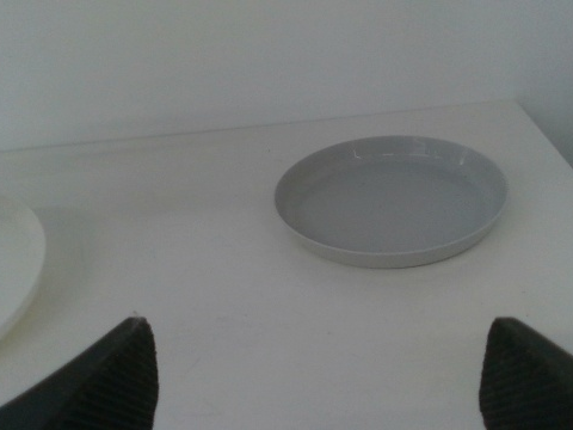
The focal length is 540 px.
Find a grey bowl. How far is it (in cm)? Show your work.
Pixel: (393, 196)
Edges: (275, 202), (505, 202)
Size in pixels = 505 − 275 = 230 px
Actual size ≈ 17.7 cm
Distance from the camera = focal length × actual size / size in pixels = 540 × 17.7 / 230 = 41.6 cm
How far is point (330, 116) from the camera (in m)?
0.62
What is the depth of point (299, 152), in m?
0.56
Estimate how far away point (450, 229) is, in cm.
40.8
